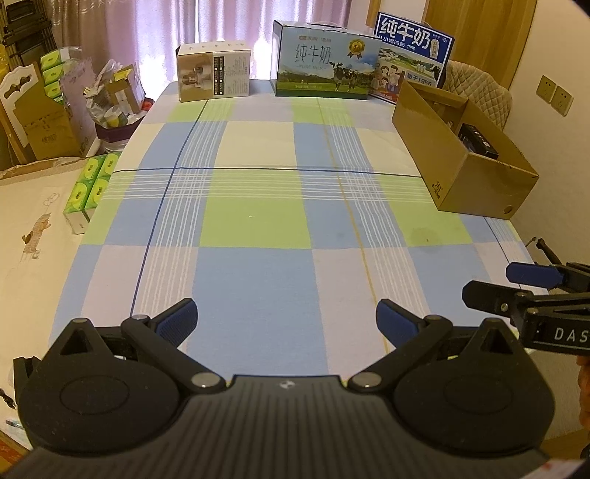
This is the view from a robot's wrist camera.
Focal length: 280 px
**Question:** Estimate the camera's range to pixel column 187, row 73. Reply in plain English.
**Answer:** The depth of pixel column 187, row 73 is 56 centimeters.

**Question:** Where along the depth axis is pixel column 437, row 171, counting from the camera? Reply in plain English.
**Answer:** The estimated depth of pixel column 437, row 171 from the camera is 44 centimeters.

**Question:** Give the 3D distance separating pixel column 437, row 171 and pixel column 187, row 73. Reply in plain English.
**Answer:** Pixel column 437, row 171 and pixel column 187, row 73 sit about 60 centimeters from each other.

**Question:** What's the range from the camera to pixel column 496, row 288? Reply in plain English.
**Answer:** Along the camera's viewing axis, pixel column 496, row 288 is 14 centimeters out.

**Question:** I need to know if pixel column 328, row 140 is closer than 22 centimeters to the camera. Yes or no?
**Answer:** No

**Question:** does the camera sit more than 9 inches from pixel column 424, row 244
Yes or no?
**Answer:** Yes

